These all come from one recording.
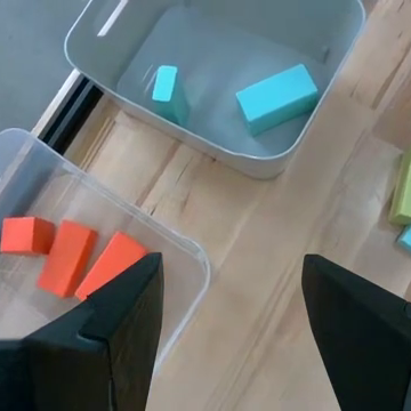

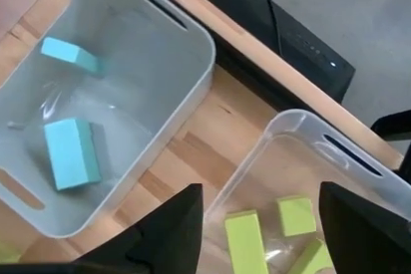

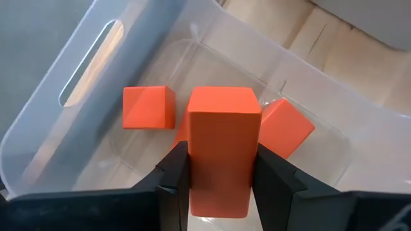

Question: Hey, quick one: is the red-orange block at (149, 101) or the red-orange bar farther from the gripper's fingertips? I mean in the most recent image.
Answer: The red-orange block.

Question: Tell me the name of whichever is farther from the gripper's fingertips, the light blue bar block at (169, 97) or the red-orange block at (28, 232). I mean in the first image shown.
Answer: The red-orange block.

